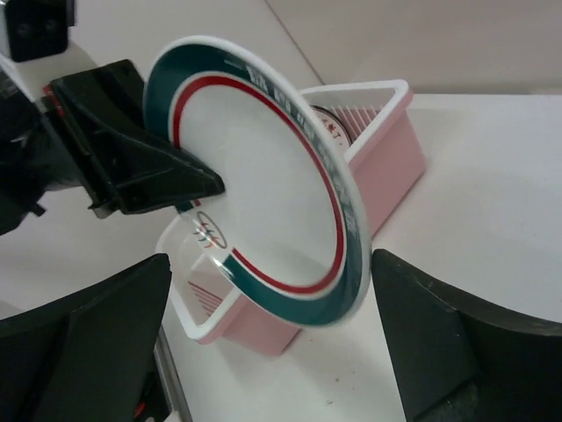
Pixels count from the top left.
**How far away from the viewer does the pink-white rack at column 386, row 162 sit?**
47.2 centimetres

**How far away from the viewer does the point at column 327, row 232 sit?**
18.4 centimetres

**How far away from the viewer does the point at column 258, row 197 sit?**
21.8 centimetres

